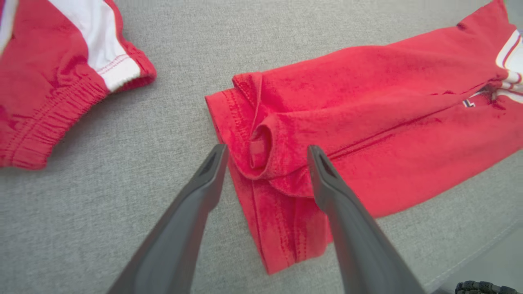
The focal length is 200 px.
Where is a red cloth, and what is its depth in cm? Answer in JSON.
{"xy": [374, 102], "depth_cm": 14.8}
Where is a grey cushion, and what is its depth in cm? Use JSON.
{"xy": [82, 207], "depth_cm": 11.1}
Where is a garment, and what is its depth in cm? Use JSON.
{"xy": [70, 59], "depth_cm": 11.9}
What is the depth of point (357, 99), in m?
0.161
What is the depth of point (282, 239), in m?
0.119
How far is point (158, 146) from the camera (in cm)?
13.2
